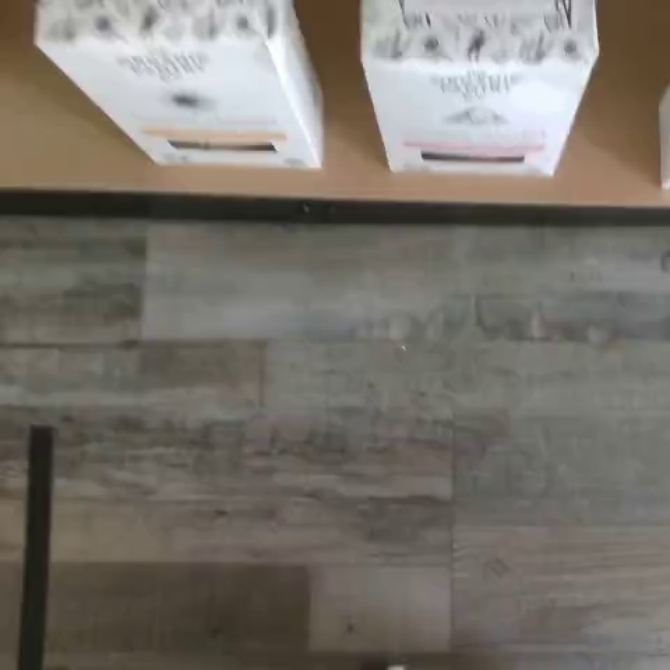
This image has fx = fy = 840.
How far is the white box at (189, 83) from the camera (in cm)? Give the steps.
Real span: about 14.9 cm
Endpoints: (77, 83), (317, 83)
Span in pixels = 317 - 77 = 240 px
Depth = focal length * real span / span in pixels = 840 * 14.9 / 240 = 52.1 cm
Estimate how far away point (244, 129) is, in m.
0.540
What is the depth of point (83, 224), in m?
0.677
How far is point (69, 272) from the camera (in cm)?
67.1
